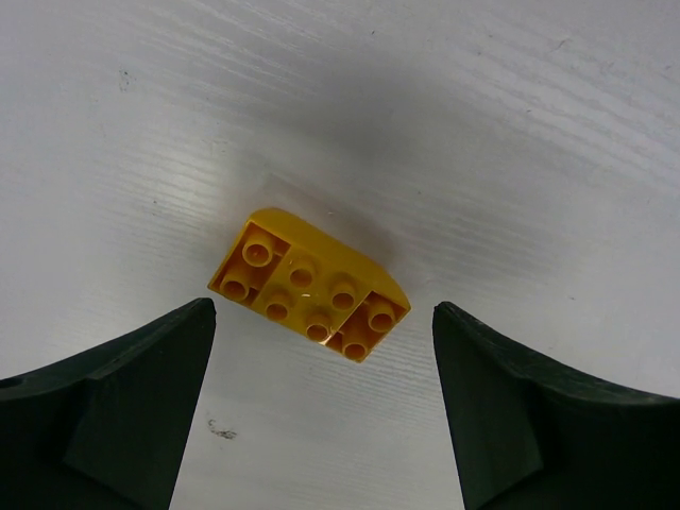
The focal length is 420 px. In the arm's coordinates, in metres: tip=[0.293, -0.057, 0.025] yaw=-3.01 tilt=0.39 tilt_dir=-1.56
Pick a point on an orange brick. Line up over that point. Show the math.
Orange brick: at (308, 285)
Going straight down, the gripper lands at: (320, 308)
Offset right in the image ≈ -0.003 m
Offset up in the image ≈ 0.015 m
Image right, in the arm's axes = (cos(yaw), sin(yaw)) = (cos(-3.01), sin(-3.01)) = (-0.991, -0.131)
Image up, in the arm's axes = (-sin(yaw), cos(yaw)) = (0.131, -0.991)
Move = offset right · image right + offset up · image up = -0.003 · (-0.991, -0.131) + 0.015 · (0.131, -0.991) = (0.005, -0.014) m
Target = tip + move = (0.293, -0.057) + (0.005, -0.014) = (0.298, -0.071) m
Distance to move = √(0.005² + (-0.014)²) = 0.015 m
Already lined up (within 0.02 m)? 0.015 < 0.02, so yes
